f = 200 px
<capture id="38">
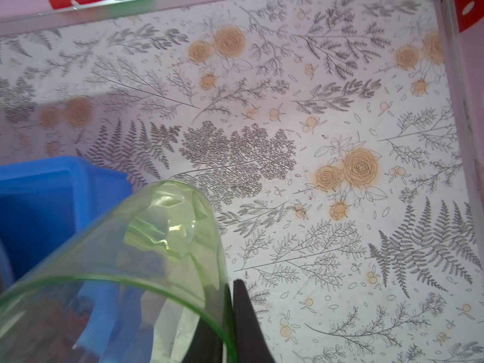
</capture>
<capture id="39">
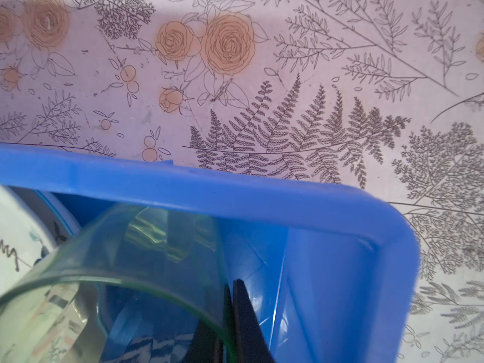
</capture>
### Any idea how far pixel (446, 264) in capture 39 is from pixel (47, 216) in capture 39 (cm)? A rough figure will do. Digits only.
28

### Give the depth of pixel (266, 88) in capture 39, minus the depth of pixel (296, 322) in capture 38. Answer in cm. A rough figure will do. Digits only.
-10

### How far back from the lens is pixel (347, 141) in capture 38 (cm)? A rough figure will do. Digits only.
26

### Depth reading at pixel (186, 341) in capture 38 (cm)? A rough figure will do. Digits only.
11

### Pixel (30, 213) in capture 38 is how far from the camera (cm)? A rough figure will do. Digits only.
24

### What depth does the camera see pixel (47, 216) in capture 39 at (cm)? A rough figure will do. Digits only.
12

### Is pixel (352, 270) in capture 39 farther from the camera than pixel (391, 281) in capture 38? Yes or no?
No

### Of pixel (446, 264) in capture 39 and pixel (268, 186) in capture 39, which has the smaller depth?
pixel (268, 186) in capture 39

